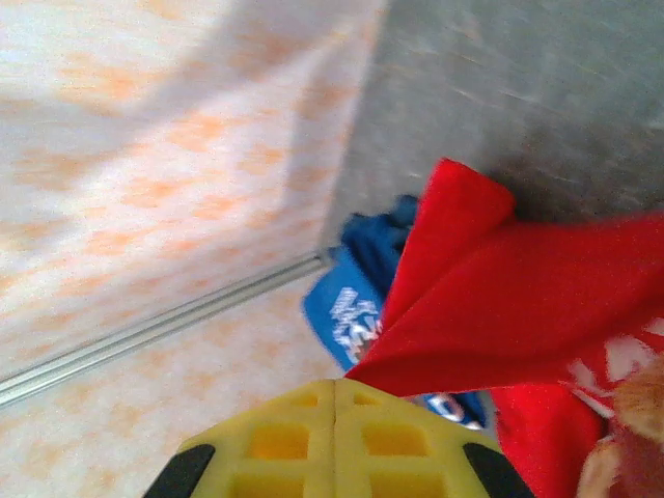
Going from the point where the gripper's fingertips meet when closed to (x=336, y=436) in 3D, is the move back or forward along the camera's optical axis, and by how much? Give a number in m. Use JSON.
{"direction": "back", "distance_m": 0.028}

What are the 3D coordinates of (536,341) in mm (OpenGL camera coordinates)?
(88, -42, -177)

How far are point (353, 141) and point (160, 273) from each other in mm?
338

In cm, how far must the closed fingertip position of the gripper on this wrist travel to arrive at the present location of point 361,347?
39.6

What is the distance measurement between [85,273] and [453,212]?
45.1cm

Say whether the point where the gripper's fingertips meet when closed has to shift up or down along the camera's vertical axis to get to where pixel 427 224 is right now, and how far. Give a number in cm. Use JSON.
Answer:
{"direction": "up", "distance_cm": 4.7}

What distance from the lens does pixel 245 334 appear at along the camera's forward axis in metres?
0.73

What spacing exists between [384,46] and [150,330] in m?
0.59

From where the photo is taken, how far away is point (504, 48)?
0.23m

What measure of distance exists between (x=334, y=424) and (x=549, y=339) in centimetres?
14.4

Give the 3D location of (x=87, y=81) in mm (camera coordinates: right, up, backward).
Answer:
(-174, 115, -281)

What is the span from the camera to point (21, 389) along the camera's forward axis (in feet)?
2.07

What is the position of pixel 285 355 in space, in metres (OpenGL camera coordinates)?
(-0.091, -0.198, -0.732)

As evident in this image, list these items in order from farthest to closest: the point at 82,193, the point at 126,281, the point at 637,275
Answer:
the point at 126,281
the point at 82,193
the point at 637,275

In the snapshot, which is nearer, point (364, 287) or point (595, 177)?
point (595, 177)

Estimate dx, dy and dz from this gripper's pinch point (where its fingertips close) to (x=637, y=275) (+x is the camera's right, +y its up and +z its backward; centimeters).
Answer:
(13.7, 2.2, -8.9)

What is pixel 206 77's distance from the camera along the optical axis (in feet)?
1.07

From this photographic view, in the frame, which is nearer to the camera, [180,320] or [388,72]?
[388,72]

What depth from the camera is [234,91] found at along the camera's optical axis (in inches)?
13.87

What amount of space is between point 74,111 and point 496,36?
0.968 ft

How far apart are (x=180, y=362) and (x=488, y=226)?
621 millimetres

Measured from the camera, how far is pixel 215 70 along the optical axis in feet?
1.06

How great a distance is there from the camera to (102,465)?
2.028ft

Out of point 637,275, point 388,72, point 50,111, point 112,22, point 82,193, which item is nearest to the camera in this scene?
point 637,275

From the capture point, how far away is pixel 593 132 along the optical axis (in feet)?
0.68

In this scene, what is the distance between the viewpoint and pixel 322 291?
0.53 m
